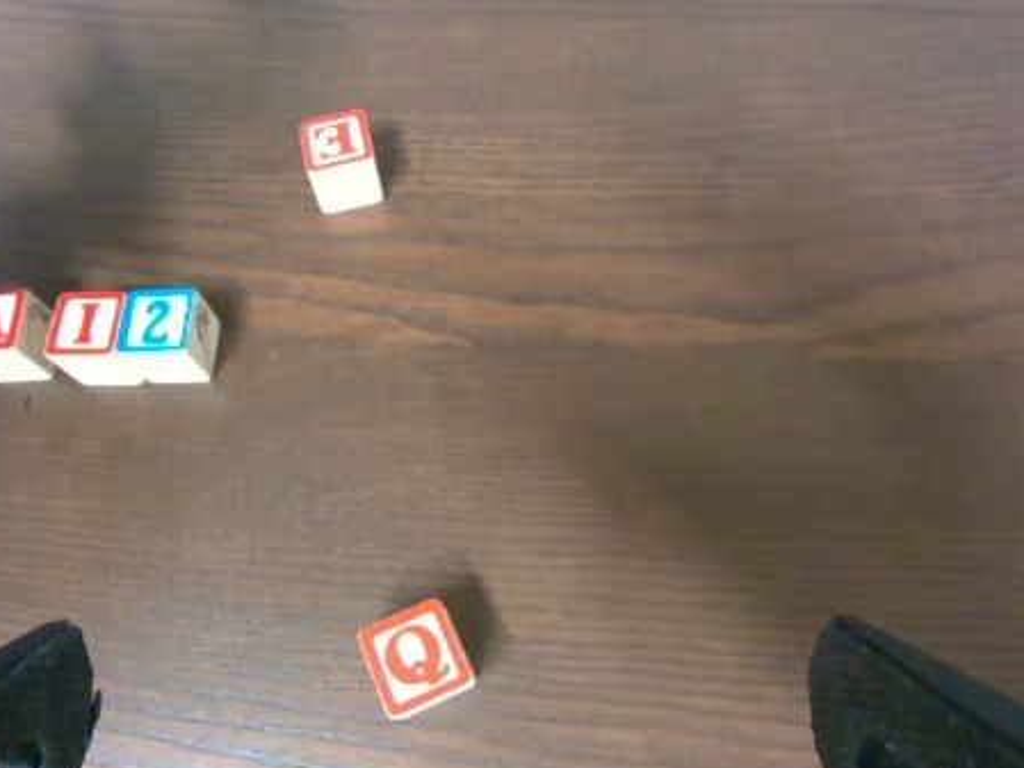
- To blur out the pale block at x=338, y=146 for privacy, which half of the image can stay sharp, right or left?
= right
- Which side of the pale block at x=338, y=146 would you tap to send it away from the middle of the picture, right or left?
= right
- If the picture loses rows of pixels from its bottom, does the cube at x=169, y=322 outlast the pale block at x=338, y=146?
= no
